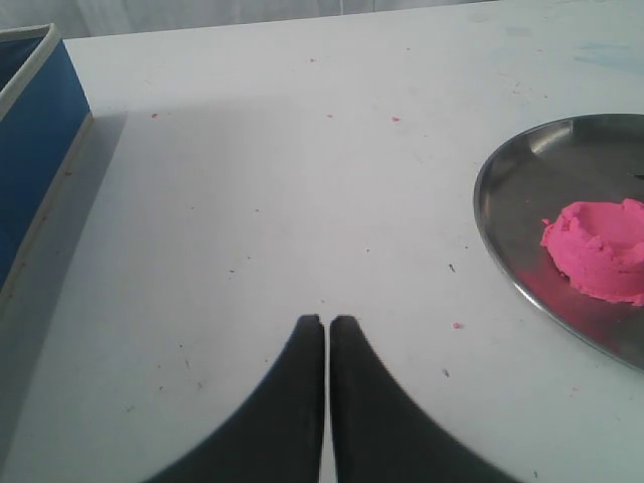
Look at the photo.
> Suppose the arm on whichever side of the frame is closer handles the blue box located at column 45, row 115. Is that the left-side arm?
Yes
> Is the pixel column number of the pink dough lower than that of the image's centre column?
No
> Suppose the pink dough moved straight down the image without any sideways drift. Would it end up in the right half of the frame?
Yes
